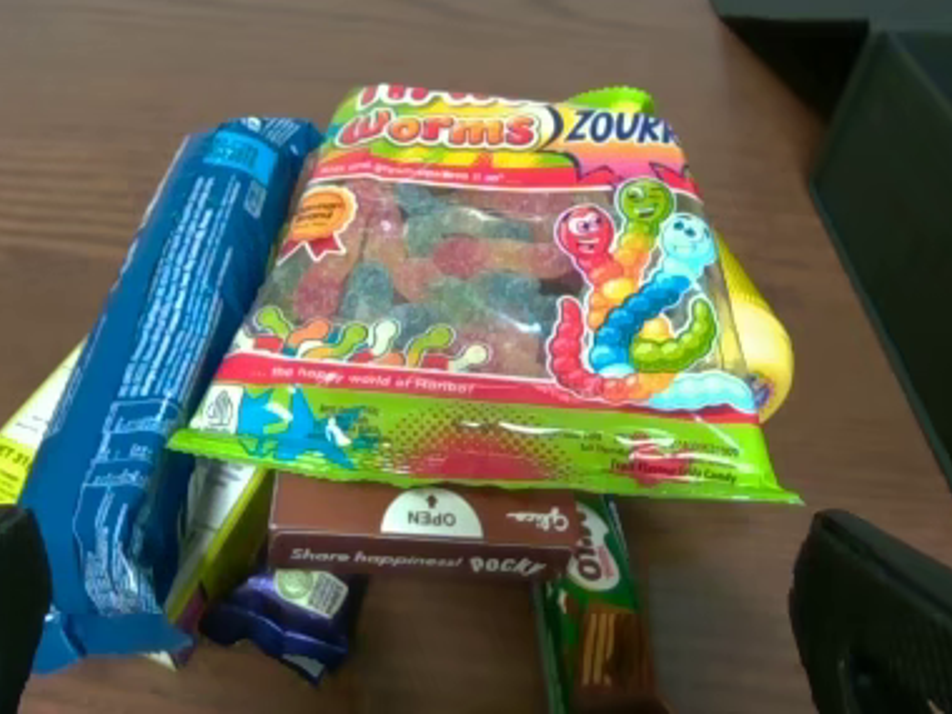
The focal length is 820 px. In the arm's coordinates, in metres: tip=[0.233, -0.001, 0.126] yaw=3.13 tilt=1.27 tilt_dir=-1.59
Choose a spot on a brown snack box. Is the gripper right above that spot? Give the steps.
Brown snack box: pixel (349, 527)
Spot straight below the gripper: below the image
Offset right in the image ≈ -0.013 m
Offset up in the image ≈ 0.050 m
Image right, in the arm's axes = (cos(yaw), sin(yaw)) = (cos(3.13), sin(3.13)) = (-1.000, 0.012)
Image up, in the arm's axes = (-sin(yaw), cos(yaw)) = (-0.012, -1.000)
Move = offset right × image right + offset up × image up = -0.013 × (-1.000, 0.012) + 0.050 × (-0.012, -1.000) = (0.012, -0.050) m
New position = tip + move = (0.233, -0.001) + (0.012, -0.050) = (0.245, -0.051) m
Distance to move = √(0.012² + (-0.050)²) = 0.051 m
Lined up (within 0.02 m)? 0.051 ≥ 0.02, so no
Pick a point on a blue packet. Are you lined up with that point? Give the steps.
Blue packet: pixel (103, 487)
Spot straight below the gripper: below the image
Offset right in the image ≈ -0.068 m
Offset up in the image ≈ 0.051 m
Image right, in the arm's axes = (cos(yaw), sin(yaw)) = (cos(3.13), sin(3.13)) = (-1.000, 0.012)
Image up, in the arm's axes = (-sin(yaw), cos(yaw)) = (-0.012, -1.000)
Move = offset right × image right + offset up × image up = -0.068 × (-1.000, 0.012) + 0.051 × (-0.012, -1.000) = (0.067, -0.052) m
New position = tip + move = (0.233, -0.001) + (0.067, -0.052) = (0.300, -0.053) m
Distance to move = √(0.067² + (-0.052)²) = 0.085 m
Lined up (within 0.02 m)? 0.085 ≥ 0.02, so no
